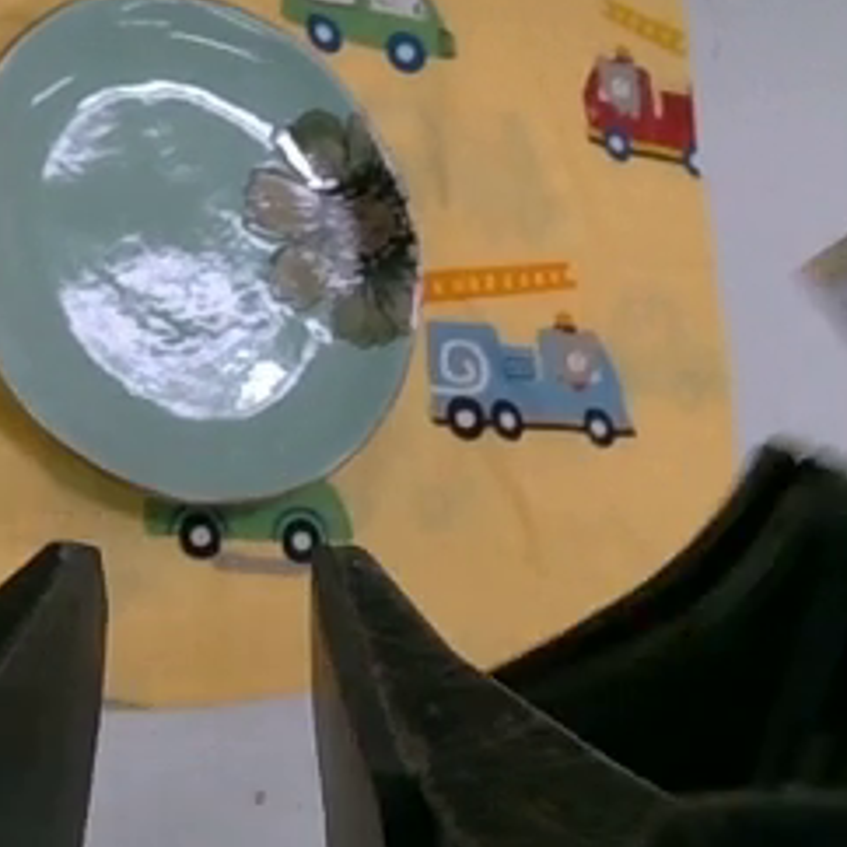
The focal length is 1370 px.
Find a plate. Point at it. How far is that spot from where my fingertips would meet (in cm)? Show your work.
Where the fingertips would meet: pixel (197, 568), depth ~ 14.9 cm
Plate: pixel (183, 222), depth ~ 52.8 cm
Ahead = object depth - fingertip depth = 52.8 - 14.9 = 37.9 cm
Right of the fingertips ~ -2.0 cm
Down from the fingertips ~ -9.2 cm
Total distance = sqrt(ahead**2 + right**2 + down**2) = sqrt(37.9**2 + (-2.0)**2 + (-9.2)**2) = 39.1 cm
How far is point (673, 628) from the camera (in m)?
0.329
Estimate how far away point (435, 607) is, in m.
0.560
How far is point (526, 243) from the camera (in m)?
0.620
